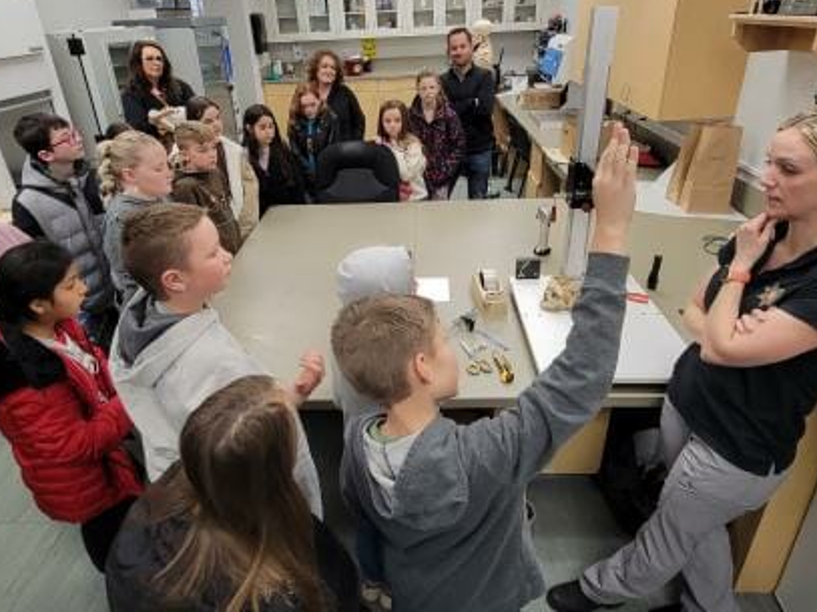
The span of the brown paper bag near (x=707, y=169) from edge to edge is 0.27 m.
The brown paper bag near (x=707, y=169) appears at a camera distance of 2.76 m.
